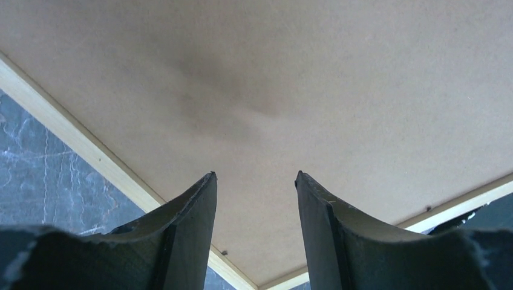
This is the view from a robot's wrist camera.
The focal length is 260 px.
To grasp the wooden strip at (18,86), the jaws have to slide left.
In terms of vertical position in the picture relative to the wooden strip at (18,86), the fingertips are further down.
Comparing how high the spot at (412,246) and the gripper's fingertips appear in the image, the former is lower.
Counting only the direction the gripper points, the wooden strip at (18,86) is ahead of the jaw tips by 51 millimeters.
